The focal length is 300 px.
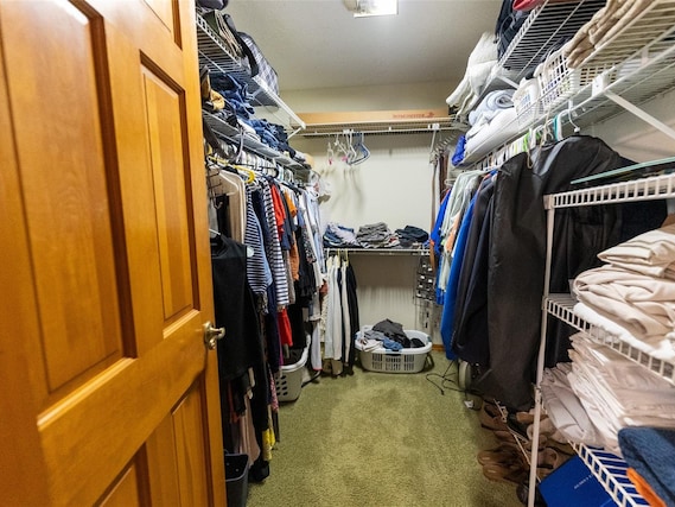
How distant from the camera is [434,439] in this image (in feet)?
5.51

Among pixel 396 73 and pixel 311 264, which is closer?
pixel 311 264

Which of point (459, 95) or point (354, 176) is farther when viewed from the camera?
point (354, 176)

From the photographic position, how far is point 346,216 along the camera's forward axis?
2885 millimetres

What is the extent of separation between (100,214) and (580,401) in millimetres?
1246

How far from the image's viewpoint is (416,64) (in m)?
2.28

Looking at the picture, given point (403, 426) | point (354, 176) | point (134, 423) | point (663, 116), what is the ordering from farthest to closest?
point (354, 176) > point (403, 426) > point (663, 116) > point (134, 423)

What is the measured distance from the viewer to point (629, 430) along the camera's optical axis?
58cm

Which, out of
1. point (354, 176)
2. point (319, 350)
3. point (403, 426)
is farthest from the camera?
point (354, 176)

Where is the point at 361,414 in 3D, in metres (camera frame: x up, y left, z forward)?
(-1.02, -0.16, 1.92)

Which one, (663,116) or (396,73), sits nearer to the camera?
(663,116)

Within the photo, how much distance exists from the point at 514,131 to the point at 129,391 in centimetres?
175

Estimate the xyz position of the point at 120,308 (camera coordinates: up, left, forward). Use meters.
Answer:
(-0.10, 0.39, 0.57)

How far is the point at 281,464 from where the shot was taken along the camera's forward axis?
1.56 meters

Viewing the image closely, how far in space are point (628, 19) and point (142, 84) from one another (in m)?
1.09

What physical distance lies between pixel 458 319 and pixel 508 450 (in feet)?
2.96

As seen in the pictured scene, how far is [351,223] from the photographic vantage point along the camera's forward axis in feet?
9.47

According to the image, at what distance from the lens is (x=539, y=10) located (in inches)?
40.6

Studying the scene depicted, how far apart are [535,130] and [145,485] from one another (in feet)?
5.55

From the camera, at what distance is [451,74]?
242 cm

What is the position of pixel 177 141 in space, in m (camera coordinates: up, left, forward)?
(0.28, 0.40, 0.78)

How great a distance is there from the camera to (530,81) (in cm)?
123

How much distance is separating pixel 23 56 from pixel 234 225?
931 mm
